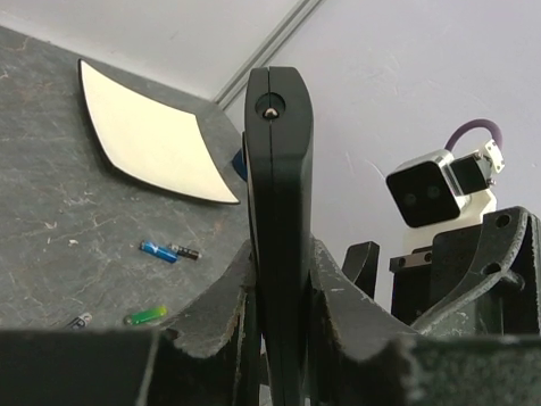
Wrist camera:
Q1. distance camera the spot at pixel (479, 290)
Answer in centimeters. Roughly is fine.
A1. Roughly 18 cm.

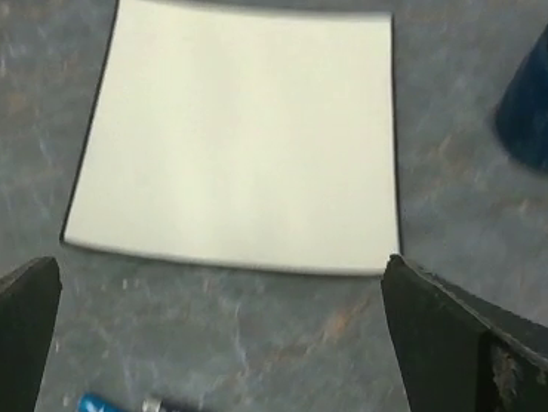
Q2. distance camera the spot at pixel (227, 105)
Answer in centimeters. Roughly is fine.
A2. Roughly 42 cm.

